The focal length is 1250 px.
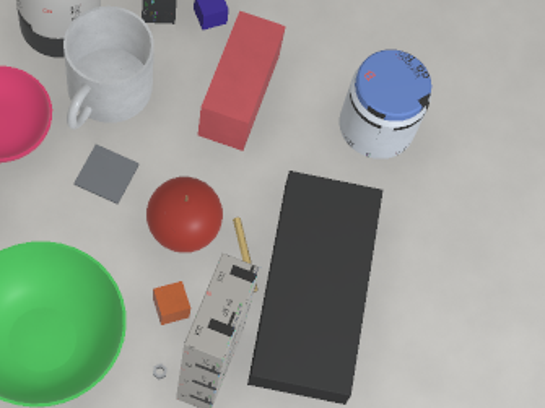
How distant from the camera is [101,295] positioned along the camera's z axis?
121.2cm

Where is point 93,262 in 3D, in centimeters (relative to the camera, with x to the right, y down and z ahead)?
(-17.2, 5.6, 119.7)

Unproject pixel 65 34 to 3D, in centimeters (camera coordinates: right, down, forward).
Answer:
(-20.8, -17.0, 126.2)

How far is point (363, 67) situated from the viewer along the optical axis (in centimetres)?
126.6

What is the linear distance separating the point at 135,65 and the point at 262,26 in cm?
14.5

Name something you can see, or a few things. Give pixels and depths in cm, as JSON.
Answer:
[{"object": "mug", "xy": [108, 57], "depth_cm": 134.8}, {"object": "tile", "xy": [106, 174], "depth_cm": 129.4}]

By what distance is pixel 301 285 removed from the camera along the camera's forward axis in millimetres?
1234

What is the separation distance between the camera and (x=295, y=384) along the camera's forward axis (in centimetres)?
119.3

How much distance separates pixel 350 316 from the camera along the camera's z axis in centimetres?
122.6

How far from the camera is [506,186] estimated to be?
1.342 meters

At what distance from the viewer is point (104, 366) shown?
117.7 centimetres

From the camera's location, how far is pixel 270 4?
140.1 centimetres

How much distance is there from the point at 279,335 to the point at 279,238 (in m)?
0.102
